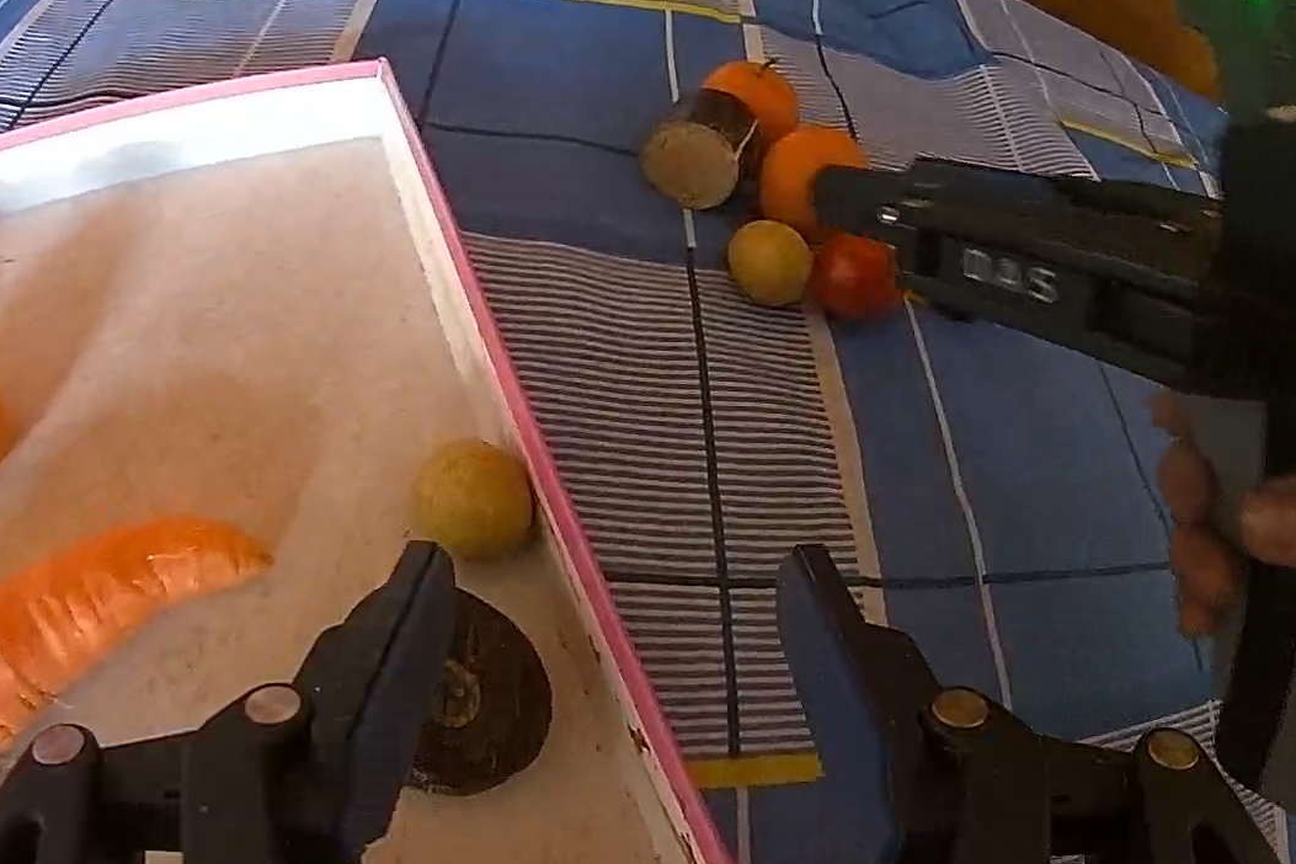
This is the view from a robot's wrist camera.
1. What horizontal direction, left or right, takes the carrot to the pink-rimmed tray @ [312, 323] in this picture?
right
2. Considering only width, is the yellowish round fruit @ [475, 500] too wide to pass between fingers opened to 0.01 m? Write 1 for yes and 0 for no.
1
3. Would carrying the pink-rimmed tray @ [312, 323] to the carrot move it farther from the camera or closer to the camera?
closer
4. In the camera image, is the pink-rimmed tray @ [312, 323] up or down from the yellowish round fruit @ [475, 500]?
up
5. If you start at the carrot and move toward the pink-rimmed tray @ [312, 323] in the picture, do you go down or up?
up
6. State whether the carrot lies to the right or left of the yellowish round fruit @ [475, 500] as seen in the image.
left
